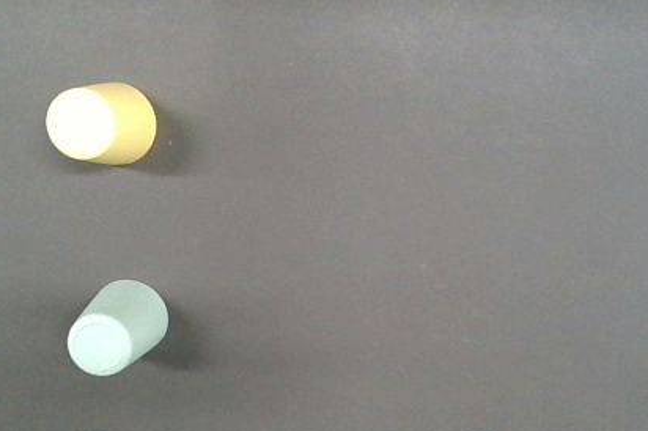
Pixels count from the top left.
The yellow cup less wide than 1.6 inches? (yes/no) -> No
